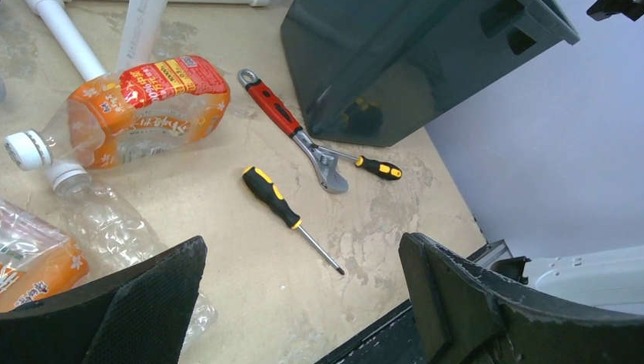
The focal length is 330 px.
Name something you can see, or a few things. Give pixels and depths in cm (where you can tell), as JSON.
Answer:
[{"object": "crushed clear bottle", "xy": [103, 228]}, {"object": "orange bottle", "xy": [141, 113], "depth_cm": 30.0}]

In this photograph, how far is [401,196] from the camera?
0.634 metres

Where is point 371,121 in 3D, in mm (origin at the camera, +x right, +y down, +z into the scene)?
(82, -99, 545)

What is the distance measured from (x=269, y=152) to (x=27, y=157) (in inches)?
11.20

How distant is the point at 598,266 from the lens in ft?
1.413

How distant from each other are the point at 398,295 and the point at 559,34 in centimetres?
41.9

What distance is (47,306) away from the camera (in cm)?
7.4

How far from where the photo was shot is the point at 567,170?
653mm

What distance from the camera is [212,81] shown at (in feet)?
1.142

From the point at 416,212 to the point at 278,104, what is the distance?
1.086ft

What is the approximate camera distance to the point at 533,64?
0.670 metres

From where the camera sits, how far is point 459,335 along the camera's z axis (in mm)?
90

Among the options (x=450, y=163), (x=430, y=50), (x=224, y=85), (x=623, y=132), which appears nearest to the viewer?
(x=224, y=85)

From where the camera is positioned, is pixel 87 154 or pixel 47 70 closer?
pixel 87 154

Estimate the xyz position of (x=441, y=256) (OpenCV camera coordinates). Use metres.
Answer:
(0.040, 0.025, 0.109)

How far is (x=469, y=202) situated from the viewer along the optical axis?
2.671ft

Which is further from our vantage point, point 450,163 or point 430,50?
point 450,163

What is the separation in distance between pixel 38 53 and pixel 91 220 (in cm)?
23.1
